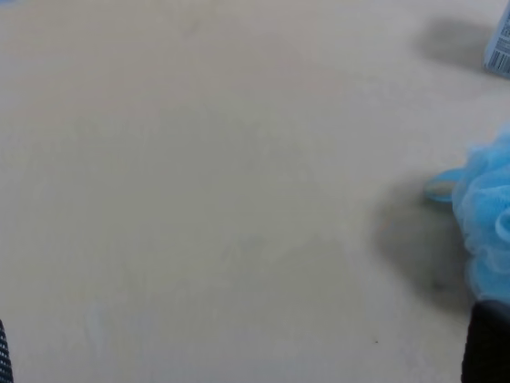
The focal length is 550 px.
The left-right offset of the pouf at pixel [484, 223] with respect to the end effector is 168 millimeters right.
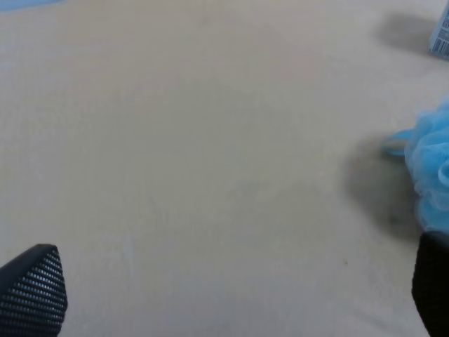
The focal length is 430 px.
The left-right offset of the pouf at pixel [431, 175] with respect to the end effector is 169 millimeters right.
